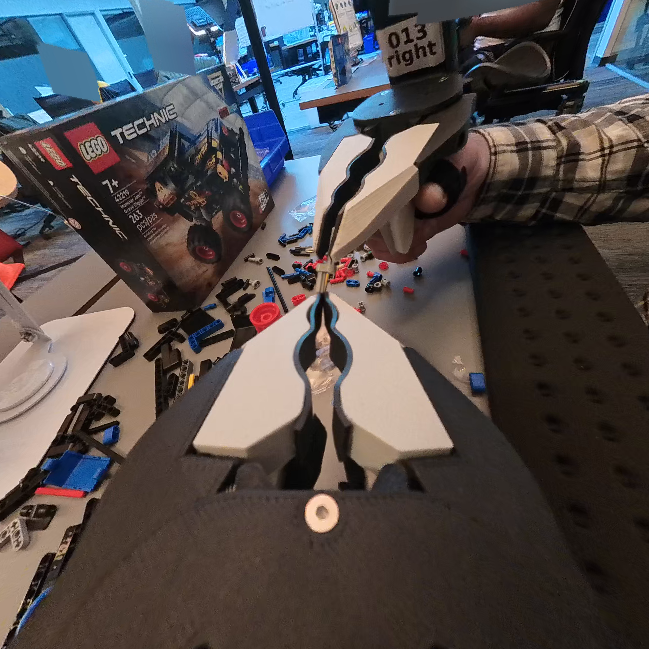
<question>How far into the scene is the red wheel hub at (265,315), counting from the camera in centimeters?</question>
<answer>28</answer>
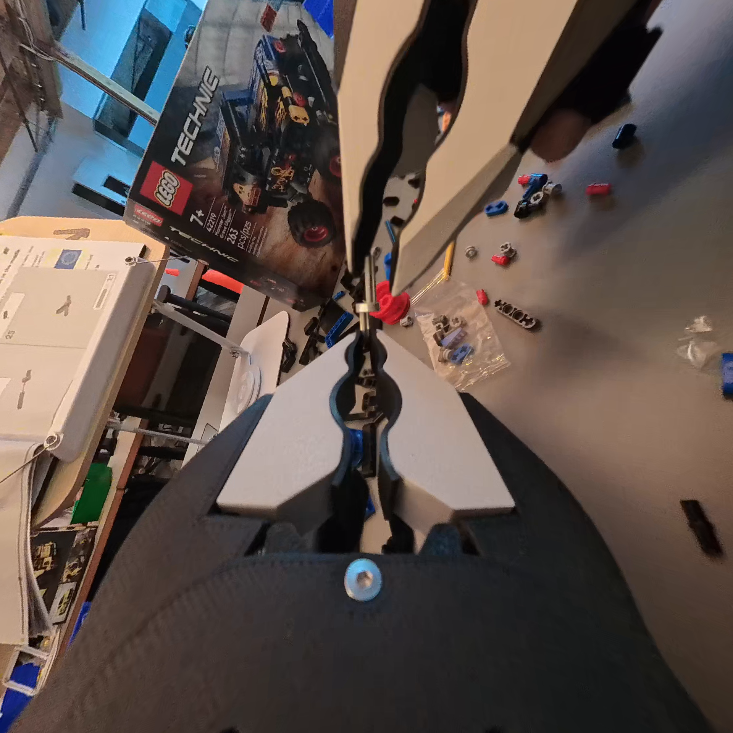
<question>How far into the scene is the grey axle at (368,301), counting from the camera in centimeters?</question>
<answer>14</answer>
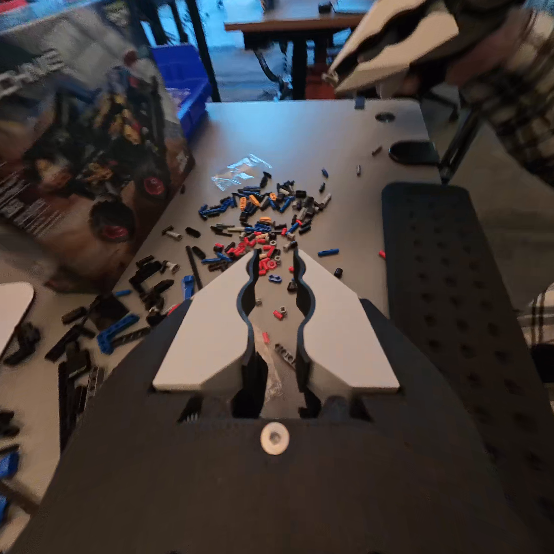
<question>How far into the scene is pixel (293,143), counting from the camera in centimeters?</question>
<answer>41</answer>
